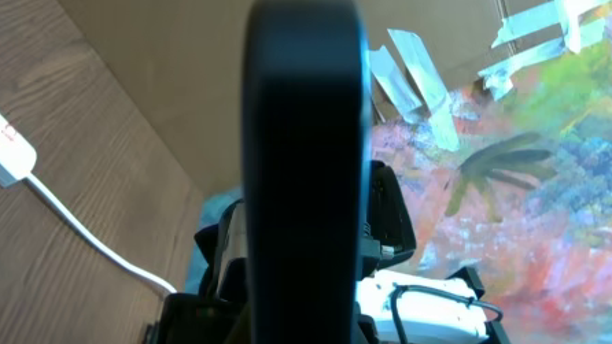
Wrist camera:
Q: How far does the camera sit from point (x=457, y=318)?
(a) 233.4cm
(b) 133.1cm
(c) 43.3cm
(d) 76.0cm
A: (c)
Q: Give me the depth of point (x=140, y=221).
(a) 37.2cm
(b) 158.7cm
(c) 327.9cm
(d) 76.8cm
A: (d)
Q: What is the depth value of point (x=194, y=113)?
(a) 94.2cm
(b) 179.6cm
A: (a)
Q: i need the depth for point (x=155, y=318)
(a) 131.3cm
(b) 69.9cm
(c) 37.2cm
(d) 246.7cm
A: (b)
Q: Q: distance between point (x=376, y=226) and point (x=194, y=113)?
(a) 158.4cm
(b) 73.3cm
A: (b)
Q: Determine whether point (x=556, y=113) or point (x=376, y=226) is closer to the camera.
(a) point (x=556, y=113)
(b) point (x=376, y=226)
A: (b)
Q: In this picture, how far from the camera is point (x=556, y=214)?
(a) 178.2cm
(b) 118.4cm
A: (b)
